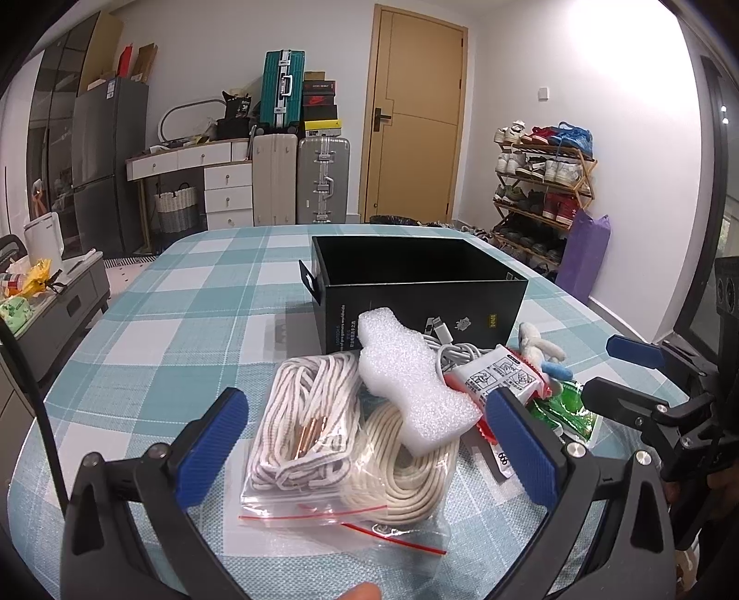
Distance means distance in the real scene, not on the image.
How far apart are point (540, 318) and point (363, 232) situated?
390 mm

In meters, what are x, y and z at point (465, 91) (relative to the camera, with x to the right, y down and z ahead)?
(0.902, -2.003, 1.958)

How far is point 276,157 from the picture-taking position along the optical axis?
158.6 centimetres

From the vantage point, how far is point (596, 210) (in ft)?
3.717

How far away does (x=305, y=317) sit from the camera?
27.9 centimetres

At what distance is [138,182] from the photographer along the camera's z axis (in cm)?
141.4

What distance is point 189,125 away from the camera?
1527 mm

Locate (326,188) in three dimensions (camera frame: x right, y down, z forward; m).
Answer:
(-0.275, -0.790, 1.761)

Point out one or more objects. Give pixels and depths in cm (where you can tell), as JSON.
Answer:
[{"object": "teal checked cloth", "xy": [184, 296], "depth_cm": 29.4}, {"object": "wooden door", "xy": [415, 120], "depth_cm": 206.6}, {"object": "low cabinet", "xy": [56, 300]}, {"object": "shoe rack", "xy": [540, 184]}, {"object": "white drawer desk", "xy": [225, 177], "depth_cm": 156.7}, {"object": "open black box", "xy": [415, 277]}]

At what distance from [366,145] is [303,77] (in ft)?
2.718

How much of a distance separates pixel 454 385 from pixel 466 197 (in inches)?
104.00

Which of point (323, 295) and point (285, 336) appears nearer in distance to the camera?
point (323, 295)

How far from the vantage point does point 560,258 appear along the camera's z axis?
126.2 cm

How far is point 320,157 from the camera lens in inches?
64.88

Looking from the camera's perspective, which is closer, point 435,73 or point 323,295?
point 323,295

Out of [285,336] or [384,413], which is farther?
[285,336]

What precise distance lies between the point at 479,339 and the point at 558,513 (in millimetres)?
207

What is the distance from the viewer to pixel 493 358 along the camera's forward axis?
17.8 cm
